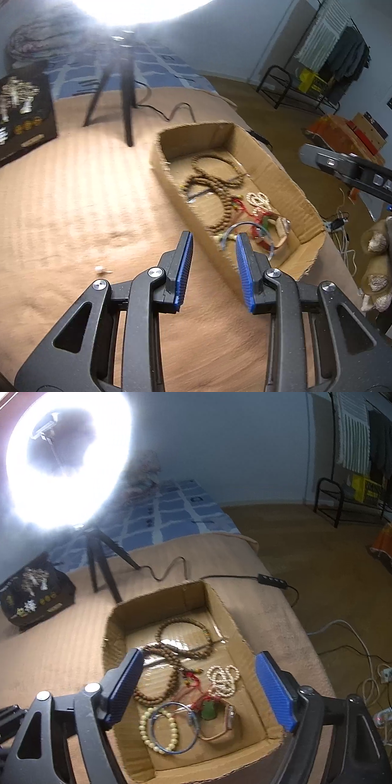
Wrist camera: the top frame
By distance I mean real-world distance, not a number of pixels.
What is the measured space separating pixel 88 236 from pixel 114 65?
0.887 feet

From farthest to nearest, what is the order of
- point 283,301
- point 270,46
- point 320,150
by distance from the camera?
point 270,46
point 320,150
point 283,301

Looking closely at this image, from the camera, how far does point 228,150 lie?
356 mm

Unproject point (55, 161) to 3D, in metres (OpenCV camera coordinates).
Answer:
(-0.241, -0.055, 0.247)

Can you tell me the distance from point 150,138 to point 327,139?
1.523 m

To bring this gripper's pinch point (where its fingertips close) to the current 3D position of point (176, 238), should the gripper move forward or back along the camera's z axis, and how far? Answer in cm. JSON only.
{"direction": "forward", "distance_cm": 10.7}

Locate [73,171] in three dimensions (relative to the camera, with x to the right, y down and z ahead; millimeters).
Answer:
(-198, -37, 248)

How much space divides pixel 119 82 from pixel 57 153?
341 mm

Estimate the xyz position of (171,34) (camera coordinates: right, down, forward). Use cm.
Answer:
(-24.8, -132.7, 110.5)

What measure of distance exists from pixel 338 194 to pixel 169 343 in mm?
1372

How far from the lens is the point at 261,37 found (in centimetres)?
130.2

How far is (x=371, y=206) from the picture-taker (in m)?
1.138

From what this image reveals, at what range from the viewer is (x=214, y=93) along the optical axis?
546 mm

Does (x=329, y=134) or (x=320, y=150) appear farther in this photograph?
(x=329, y=134)

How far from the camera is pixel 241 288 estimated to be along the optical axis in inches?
7.38

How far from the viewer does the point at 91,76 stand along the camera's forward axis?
0.466 meters

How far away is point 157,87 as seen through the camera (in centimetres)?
48.5

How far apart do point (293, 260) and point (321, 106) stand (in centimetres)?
331.7

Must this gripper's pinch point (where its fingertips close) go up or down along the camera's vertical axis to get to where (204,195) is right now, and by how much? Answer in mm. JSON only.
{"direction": "up", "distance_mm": 32}

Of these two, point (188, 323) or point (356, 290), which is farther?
point (356, 290)

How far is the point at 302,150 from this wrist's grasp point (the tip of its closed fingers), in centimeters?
11.0

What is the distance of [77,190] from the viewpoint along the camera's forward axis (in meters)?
0.234

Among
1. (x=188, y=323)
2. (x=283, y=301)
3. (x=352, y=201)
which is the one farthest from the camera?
(x=352, y=201)

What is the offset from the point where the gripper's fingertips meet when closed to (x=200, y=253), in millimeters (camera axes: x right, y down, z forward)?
(-7, 44, 103)

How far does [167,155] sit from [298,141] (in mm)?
1334

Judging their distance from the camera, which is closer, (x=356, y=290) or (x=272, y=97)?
(x=356, y=290)

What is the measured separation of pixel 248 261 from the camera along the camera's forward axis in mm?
88
